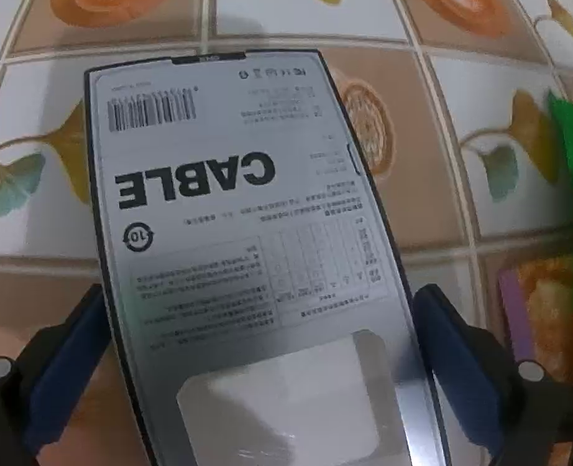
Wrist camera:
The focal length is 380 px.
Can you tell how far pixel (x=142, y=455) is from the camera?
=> Approximately 11cm.
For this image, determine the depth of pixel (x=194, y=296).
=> Approximately 9cm.
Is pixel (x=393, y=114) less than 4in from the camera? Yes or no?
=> No.
